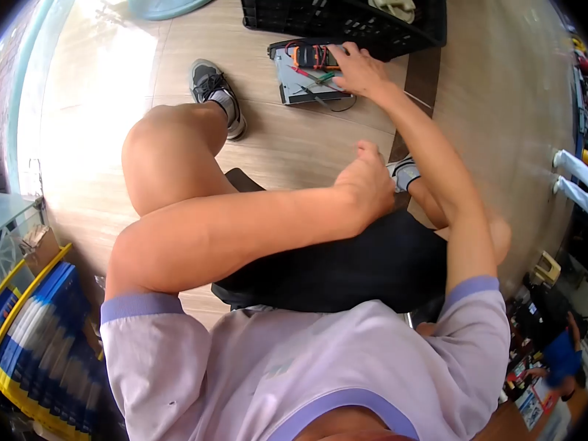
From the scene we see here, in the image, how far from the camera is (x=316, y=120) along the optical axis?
0.629 meters

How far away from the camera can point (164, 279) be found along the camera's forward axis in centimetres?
16.5

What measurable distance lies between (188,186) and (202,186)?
0.014 meters

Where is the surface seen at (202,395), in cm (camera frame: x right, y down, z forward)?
(-8.6, 16.6, 15.3)

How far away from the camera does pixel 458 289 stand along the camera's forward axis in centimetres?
21.2

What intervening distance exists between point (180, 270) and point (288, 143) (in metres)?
0.543

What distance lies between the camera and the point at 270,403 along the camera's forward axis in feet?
0.480

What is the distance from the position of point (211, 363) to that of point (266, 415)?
3.51 inches

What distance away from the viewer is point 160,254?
6.56 inches

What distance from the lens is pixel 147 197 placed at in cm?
18.0

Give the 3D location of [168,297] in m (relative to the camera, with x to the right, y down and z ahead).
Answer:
(-0.118, 0.072, 0.180)

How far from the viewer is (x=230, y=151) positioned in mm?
616

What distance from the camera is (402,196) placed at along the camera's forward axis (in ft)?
2.155

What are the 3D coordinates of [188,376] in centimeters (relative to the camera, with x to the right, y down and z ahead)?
(-9.1, 13.4, 14.4)

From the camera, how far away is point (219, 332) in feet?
0.844
